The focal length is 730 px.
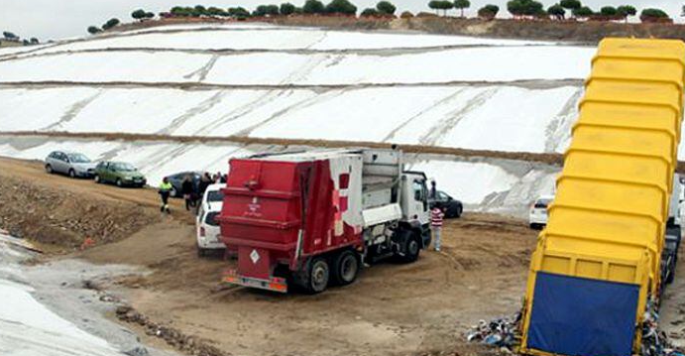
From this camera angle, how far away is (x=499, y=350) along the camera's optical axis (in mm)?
13684

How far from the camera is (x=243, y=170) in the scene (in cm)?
1751

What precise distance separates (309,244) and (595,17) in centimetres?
6167

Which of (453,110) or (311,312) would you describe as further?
(453,110)

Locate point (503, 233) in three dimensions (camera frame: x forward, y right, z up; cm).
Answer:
(2760, 601, -208)

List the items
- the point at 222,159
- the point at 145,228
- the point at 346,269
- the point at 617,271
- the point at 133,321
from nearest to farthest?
the point at 617,271, the point at 133,321, the point at 346,269, the point at 145,228, the point at 222,159

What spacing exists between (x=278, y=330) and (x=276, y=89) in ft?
122

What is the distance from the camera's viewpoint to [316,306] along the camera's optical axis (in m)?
17.2

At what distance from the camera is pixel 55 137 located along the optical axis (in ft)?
154

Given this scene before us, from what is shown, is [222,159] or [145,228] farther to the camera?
[222,159]

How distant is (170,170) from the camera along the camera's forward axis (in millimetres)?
39093

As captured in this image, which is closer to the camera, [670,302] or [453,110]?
[670,302]

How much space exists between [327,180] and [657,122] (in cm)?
742

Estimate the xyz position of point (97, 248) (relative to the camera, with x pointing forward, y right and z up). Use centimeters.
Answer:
(2457, -825, -237)

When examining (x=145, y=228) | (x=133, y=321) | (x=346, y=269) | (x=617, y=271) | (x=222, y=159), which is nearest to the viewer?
(x=617, y=271)

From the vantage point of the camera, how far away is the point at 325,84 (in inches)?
2002

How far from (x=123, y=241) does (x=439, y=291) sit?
12.0 metres

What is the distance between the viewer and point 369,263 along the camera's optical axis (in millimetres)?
21528

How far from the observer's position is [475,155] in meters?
36.0

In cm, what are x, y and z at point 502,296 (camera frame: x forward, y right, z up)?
(1813, 393, -293)

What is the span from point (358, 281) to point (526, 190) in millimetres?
15615

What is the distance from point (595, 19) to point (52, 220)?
57.4 metres

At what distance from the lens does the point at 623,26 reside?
64419 mm
